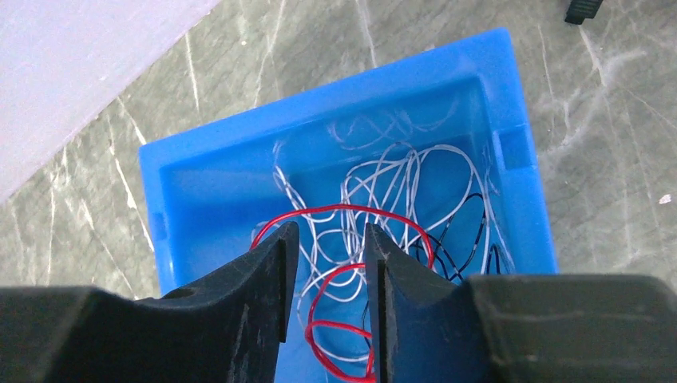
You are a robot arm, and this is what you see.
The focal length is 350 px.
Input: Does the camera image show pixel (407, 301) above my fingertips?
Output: no
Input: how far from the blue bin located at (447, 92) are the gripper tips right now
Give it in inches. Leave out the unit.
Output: 2.9
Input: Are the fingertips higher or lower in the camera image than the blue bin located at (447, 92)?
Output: lower
